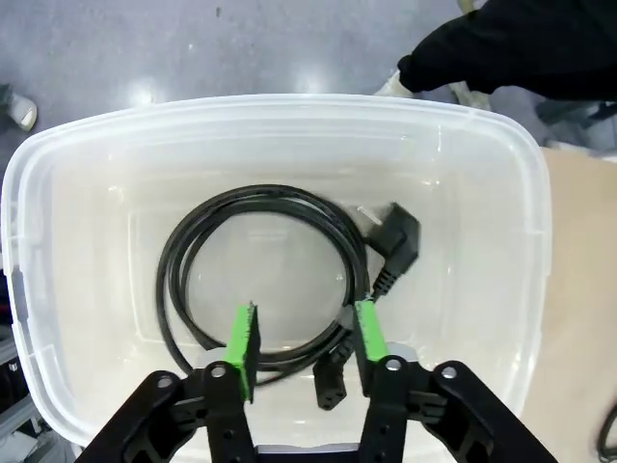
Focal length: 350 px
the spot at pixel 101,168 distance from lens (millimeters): 236
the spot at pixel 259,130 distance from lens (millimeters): 188
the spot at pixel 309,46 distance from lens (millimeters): 1107
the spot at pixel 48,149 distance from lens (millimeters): 168
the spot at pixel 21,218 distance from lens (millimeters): 172
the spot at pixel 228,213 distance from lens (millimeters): 251
